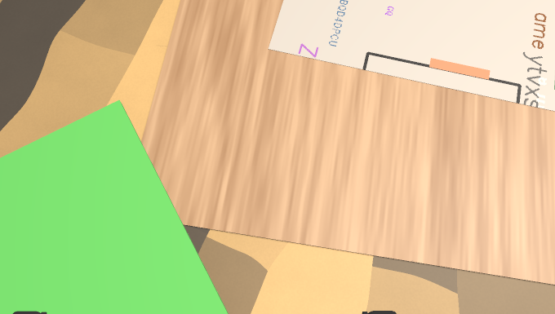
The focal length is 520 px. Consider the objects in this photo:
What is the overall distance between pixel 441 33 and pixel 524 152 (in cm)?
6.3

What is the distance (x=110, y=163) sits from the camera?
0.680 feet

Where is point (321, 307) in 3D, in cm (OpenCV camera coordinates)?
(1.6, 5.5, 19.1)

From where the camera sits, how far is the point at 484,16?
23.4 centimetres

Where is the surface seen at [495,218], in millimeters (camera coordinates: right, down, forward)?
(84, 24, 202)

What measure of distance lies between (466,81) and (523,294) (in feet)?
0.29

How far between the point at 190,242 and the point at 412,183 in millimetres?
90

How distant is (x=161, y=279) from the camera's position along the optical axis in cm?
19.1

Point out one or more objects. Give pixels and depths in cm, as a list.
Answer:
- tile (64,246): 19.5 cm

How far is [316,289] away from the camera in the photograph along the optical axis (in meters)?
0.19

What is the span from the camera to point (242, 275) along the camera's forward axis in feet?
0.64

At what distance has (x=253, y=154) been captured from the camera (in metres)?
0.21

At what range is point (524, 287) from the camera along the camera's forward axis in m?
0.19

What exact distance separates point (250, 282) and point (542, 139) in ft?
0.43

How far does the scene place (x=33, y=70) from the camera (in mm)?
228
